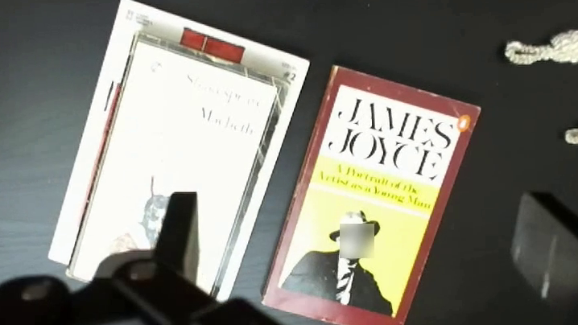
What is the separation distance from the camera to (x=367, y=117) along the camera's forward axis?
41.6 centimetres

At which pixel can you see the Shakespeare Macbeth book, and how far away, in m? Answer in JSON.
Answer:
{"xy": [184, 143], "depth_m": 0.412}

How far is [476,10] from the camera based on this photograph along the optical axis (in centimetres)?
42.2

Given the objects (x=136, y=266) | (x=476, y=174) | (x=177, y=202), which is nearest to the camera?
(x=136, y=266)

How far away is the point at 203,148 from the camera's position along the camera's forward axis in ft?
1.36

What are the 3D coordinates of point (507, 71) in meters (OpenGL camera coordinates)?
(0.155, 0.065, -0.433)

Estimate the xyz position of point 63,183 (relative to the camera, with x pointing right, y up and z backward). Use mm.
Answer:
(-164, -16, -418)

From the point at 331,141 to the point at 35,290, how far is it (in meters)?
0.33

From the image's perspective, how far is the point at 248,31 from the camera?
0.41 m

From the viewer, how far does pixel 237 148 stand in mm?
413

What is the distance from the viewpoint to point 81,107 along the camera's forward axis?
16.10 inches

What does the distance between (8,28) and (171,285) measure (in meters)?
0.35

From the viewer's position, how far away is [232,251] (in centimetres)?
42.8

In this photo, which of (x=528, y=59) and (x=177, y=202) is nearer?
(x=177, y=202)

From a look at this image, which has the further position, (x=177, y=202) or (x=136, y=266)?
(x=177, y=202)

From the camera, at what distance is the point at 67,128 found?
41.1 cm

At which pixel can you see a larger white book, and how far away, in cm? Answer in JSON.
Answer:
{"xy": [160, 24], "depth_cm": 40.4}

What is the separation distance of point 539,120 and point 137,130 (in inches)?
11.39

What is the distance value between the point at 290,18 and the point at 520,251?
0.28 metres
